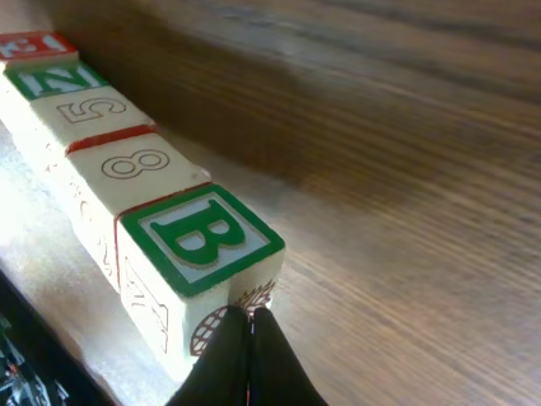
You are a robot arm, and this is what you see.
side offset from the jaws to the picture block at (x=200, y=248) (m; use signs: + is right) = -0.01
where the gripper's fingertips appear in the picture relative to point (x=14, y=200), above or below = below
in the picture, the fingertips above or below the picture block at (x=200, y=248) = below
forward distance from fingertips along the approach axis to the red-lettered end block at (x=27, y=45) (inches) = 4
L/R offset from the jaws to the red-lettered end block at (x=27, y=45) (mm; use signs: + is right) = -87
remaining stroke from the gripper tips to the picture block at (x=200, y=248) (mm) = 6
